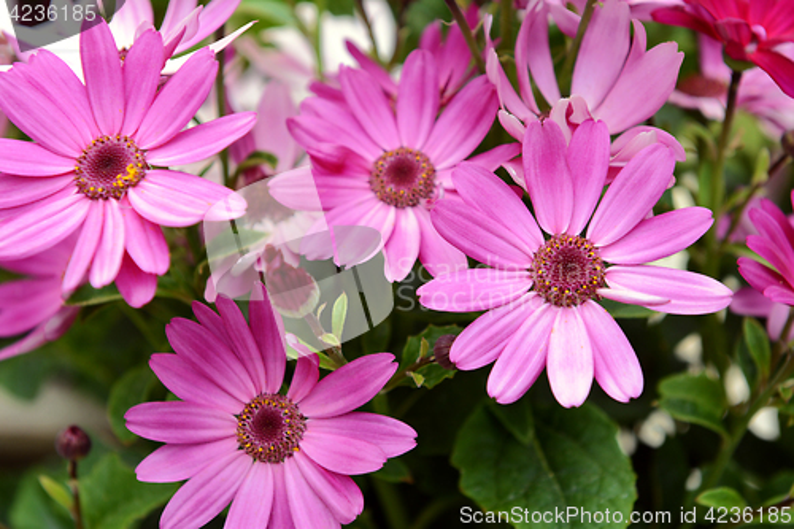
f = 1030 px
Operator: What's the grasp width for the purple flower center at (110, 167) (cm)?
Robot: 1.4 cm
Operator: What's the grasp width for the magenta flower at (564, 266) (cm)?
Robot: 5.3 cm
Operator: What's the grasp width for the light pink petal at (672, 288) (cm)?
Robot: 0.8 cm
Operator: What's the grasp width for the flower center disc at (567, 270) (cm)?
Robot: 1.3 cm
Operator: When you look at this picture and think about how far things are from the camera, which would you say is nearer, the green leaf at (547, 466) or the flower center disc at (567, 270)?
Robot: the flower center disc
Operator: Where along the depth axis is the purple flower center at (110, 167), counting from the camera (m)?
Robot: 0.195 m
